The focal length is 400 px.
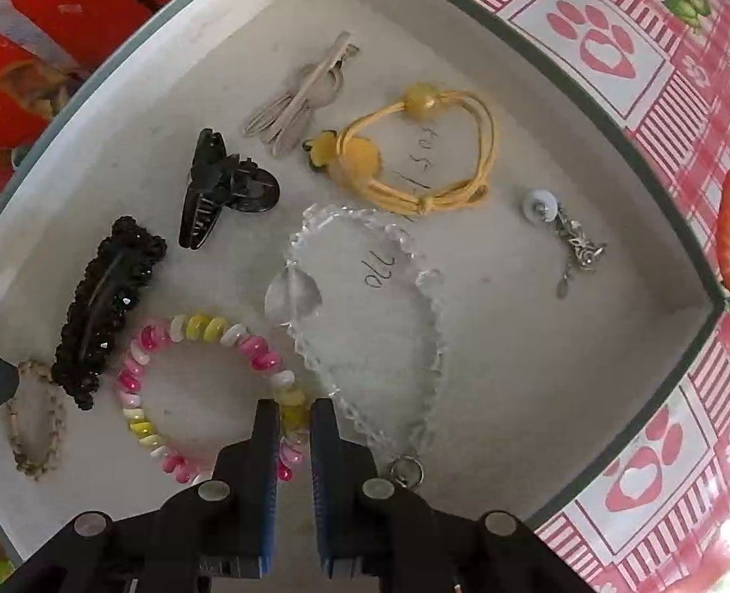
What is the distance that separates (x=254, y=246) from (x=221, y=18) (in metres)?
0.10

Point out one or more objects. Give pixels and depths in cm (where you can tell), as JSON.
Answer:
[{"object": "tray", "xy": [511, 400], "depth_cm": 12.1}, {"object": "beige clip", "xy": [302, 95], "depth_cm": 13.1}, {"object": "bead bracelet", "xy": [197, 383]}, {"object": "counter", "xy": [695, 30]}, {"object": "black barrette", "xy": [109, 311], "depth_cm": 12.4}, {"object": "yellow hair tie", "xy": [413, 154]}]

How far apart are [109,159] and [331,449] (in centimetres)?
14.6

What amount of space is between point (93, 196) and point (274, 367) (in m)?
0.11

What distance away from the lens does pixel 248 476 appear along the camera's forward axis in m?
0.08

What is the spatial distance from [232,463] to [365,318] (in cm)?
5.9

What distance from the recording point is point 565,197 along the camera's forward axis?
0.403 feet

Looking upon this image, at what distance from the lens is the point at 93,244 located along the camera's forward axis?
0.14 meters

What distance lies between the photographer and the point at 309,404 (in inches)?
4.88

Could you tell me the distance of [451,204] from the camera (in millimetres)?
123

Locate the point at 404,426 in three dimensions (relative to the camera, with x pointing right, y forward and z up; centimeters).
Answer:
(1.3, 12.2, -4.1)

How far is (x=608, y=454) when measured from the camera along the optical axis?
92 mm

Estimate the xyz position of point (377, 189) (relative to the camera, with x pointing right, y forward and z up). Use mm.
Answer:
(4, 124, 33)

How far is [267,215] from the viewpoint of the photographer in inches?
5.09

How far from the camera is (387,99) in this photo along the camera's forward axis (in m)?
0.13
